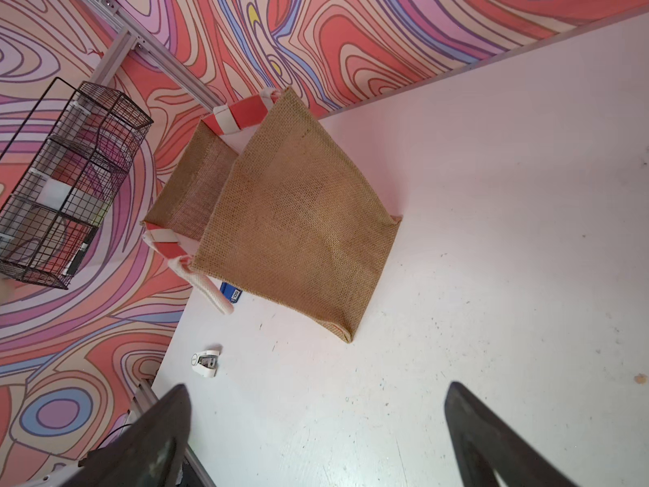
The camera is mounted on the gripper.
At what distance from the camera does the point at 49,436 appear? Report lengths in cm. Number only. 59.5
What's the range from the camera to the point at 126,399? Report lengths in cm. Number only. 69.5
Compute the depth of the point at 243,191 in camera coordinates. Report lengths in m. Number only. 0.243
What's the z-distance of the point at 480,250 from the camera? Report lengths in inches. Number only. 13.0
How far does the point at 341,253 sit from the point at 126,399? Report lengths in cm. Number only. 74.0
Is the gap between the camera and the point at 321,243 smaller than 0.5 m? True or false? True.
